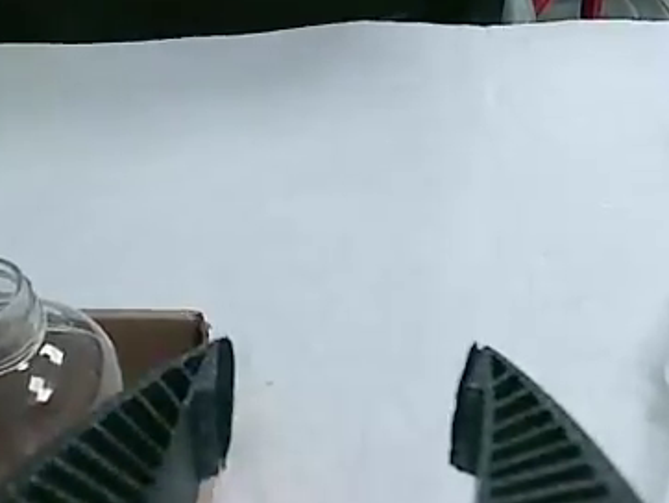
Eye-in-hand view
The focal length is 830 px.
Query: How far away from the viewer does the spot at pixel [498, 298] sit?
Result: 32.2 centimeters
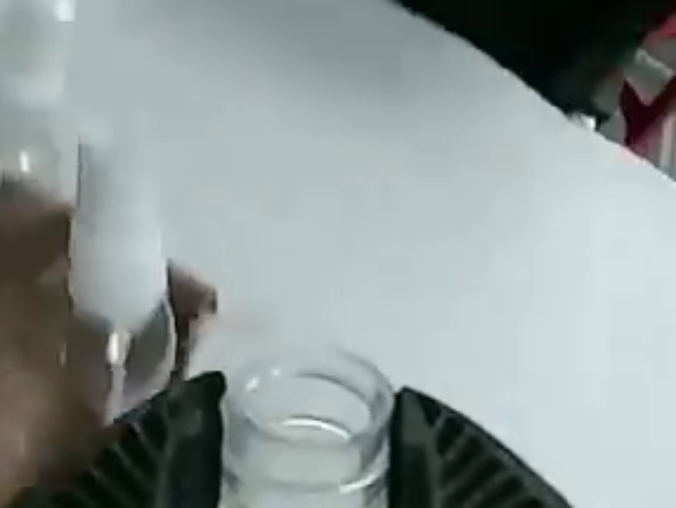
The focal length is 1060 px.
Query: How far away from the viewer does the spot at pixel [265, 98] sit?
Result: 46.4 centimeters
